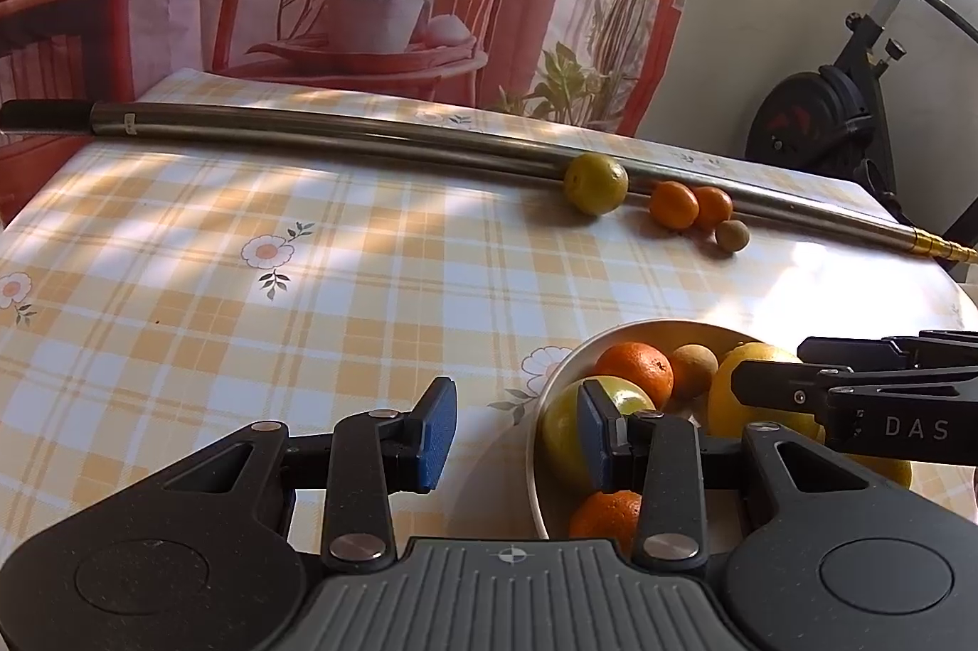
Estimate how far from the lens the yellow fruit @ (x=596, y=183) is.
a: 23.9 cm
b: 37.5 cm
c: 59.0 cm
b

I'm curious how wide the yellow fruit @ (x=596, y=183) is.
a: 8.4 cm
b: 4.7 cm
b

Distance between the exercise bike @ (x=821, y=122) and the yellow fruit @ (x=596, y=183) please
a: 226.9 cm
b: 160.9 cm
c: 320.0 cm
d: 114.1 cm
d

Could you estimate how far the exercise bike @ (x=821, y=122) is from the camera?
a: 188.1 cm
b: 118.3 cm
b

